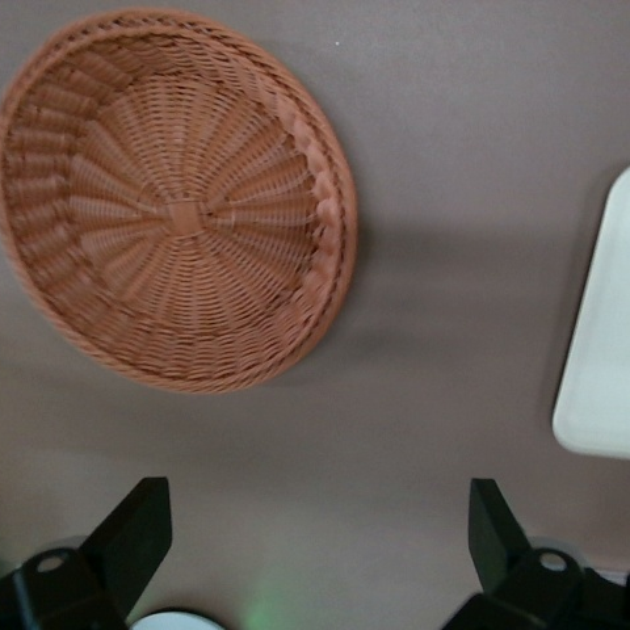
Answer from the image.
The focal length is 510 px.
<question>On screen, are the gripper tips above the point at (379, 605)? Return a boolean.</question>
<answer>True.</answer>
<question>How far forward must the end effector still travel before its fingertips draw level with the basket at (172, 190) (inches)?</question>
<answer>11.4 inches.</answer>
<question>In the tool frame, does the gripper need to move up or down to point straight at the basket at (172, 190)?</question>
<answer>Up.</answer>
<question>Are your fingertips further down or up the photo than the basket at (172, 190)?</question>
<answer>Down.</answer>
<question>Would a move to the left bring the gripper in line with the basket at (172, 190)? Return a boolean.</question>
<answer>True</answer>
